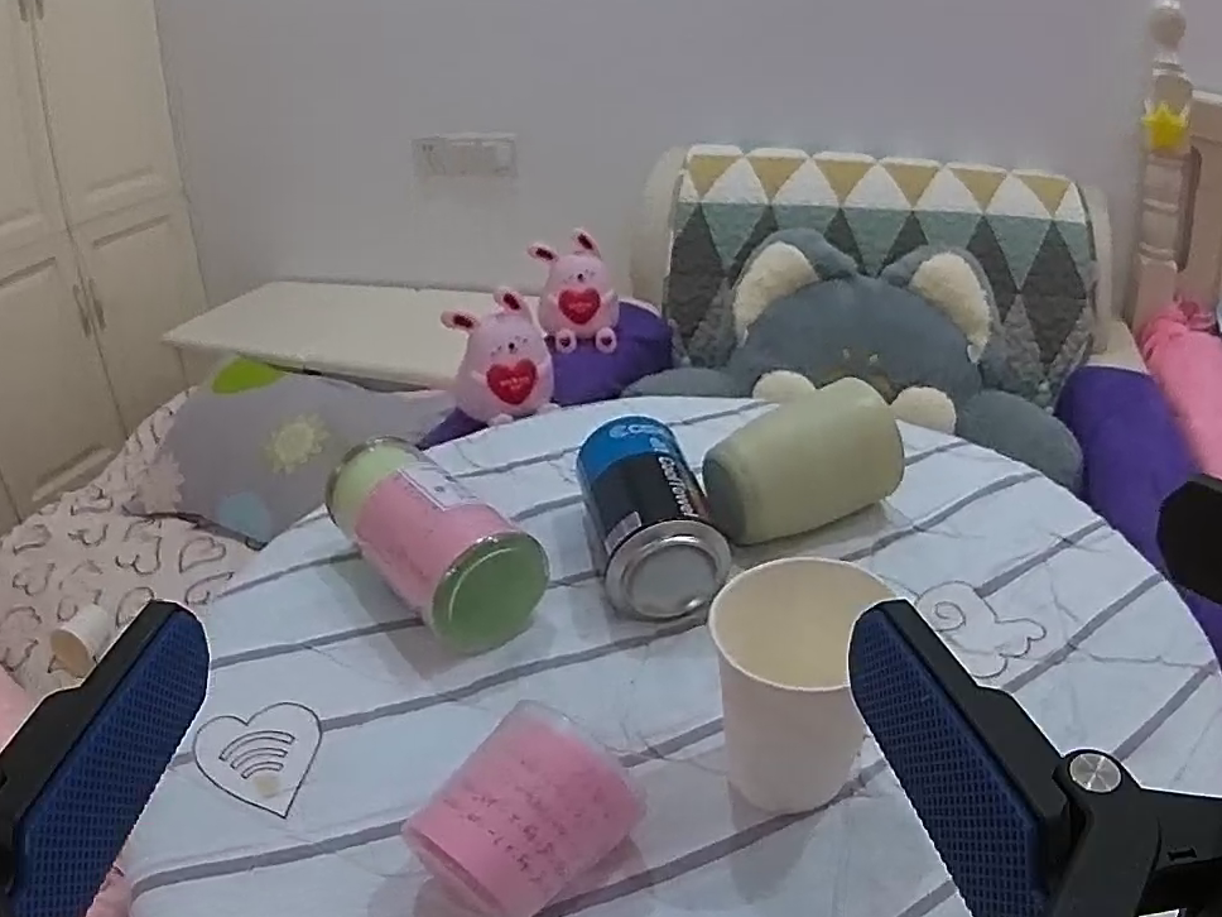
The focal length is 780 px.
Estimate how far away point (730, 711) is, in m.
0.257
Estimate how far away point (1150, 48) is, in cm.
82.7
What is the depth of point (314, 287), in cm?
186.3
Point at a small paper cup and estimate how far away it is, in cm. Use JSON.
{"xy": [81, 635], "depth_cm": 94.6}
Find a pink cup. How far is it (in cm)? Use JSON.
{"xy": [523, 816], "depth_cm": 22.7}
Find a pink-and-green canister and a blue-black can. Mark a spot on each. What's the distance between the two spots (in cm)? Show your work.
Pink-and-green canister: at (434, 538), depth ≈ 36.4 cm
Blue-black can: at (646, 519), depth ≈ 36.8 cm
Offset in the image plane ≈ 10.2 cm
Depth offset = 36.8 − 36.4 = 0.4 cm
Distance = √(offset in the image plane² + depth offset²) = √(10.2² + 0.4²) = 10.2 cm
